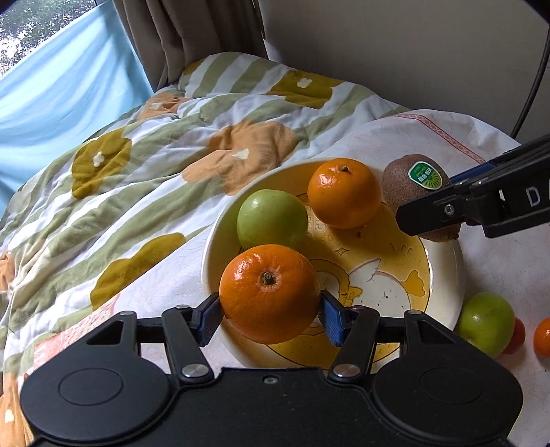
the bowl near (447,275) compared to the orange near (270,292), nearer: The orange.
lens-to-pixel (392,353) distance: 0.149m.
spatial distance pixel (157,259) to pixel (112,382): 0.456m.
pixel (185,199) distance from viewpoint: 0.520m.
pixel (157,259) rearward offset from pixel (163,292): 0.245m.
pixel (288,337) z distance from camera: 0.130m.
